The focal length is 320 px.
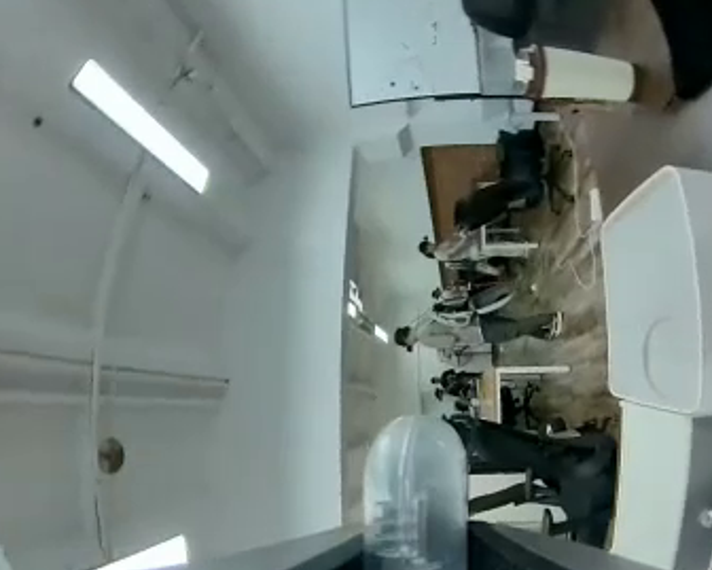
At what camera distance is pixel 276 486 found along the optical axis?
2.587 m

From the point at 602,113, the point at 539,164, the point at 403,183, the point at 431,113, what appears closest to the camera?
the point at 602,113

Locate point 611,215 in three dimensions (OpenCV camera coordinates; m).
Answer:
(0.339, -0.118, 0.362)

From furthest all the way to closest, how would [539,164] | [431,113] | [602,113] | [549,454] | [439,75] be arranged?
[431,113], [539,164], [439,75], [549,454], [602,113]

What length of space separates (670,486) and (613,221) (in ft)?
1.145

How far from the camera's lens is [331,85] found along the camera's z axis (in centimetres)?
311.9

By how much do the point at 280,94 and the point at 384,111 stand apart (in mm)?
1045

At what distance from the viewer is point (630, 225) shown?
0.315 meters

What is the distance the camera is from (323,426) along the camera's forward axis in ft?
8.730

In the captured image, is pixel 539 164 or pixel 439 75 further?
pixel 539 164

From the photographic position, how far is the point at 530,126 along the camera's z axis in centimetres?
287.2

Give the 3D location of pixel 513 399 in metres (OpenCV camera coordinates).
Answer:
(1.978, 1.400, 3.505)

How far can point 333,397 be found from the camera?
2728mm

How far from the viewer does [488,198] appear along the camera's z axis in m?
2.408

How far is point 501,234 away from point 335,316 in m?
2.964

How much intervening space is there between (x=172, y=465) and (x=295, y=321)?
66.70 inches

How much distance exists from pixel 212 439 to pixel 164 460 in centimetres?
61.9

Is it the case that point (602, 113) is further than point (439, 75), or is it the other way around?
point (439, 75)

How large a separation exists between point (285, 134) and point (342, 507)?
390.4 centimetres

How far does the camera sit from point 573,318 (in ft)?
7.336

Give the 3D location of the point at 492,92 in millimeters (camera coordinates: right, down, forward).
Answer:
(831, -1351, 1979)

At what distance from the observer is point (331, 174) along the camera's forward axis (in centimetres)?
359.1
